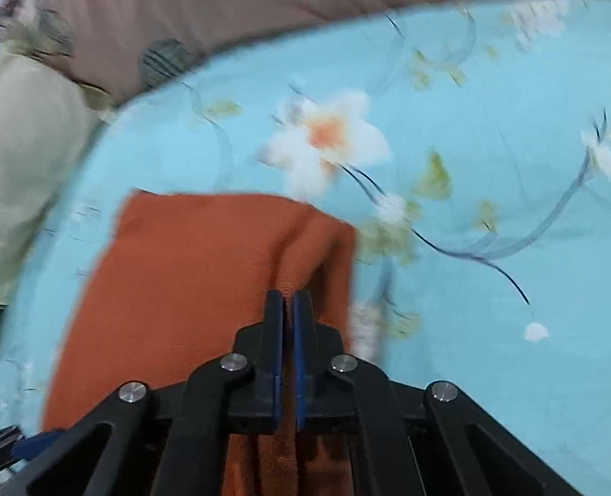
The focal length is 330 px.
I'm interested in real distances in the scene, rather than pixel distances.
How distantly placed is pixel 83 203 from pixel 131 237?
0.873 ft

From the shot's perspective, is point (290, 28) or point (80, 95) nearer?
point (290, 28)

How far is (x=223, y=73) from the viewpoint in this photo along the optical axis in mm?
348

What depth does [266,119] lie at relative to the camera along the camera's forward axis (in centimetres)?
28.4

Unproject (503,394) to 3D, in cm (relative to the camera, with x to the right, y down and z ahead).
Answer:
(9.5, 7.3, 12.4)

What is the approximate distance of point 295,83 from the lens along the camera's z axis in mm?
285

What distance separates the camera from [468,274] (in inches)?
6.51

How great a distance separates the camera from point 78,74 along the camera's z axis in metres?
0.445

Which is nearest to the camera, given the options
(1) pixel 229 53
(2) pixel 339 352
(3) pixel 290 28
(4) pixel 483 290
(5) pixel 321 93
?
(2) pixel 339 352

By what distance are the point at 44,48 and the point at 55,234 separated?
1.262ft

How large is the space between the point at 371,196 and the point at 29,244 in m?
0.581

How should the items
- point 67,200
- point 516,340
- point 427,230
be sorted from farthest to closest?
point 67,200 > point 427,230 > point 516,340

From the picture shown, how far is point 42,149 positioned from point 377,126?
1.846 feet

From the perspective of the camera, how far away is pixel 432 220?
18.8 cm

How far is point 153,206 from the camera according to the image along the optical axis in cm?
24.3

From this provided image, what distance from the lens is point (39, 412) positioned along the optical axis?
0.780 feet

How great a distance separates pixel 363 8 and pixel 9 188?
0.598m

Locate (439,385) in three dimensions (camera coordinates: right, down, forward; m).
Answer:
(0.033, 0.035, 0.071)

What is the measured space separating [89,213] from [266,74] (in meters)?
0.306

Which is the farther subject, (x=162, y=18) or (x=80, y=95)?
(x=80, y=95)

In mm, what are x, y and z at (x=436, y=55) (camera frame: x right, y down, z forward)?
(116, -162, 228)

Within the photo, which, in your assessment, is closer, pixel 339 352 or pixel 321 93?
pixel 339 352

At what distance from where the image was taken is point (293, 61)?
297mm
